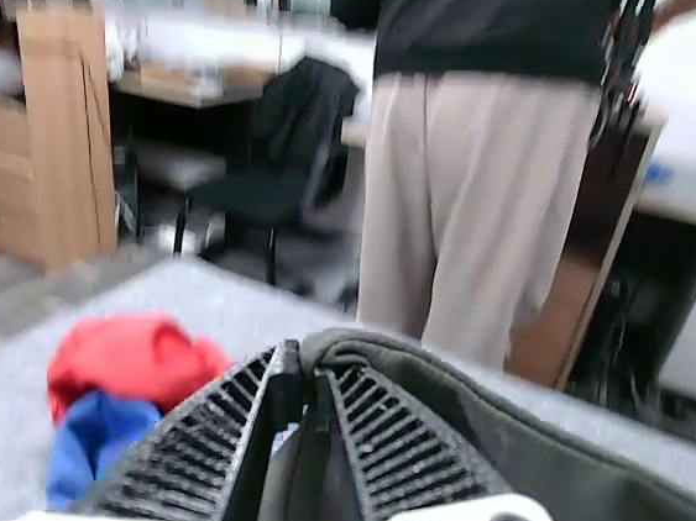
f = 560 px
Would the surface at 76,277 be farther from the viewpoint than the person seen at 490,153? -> yep
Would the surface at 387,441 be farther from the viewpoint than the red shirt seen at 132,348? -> nope
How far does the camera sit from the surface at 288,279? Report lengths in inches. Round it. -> 79in
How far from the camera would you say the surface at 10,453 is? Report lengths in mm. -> 464mm
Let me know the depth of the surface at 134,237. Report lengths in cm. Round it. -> 229cm
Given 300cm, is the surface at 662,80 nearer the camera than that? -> yep
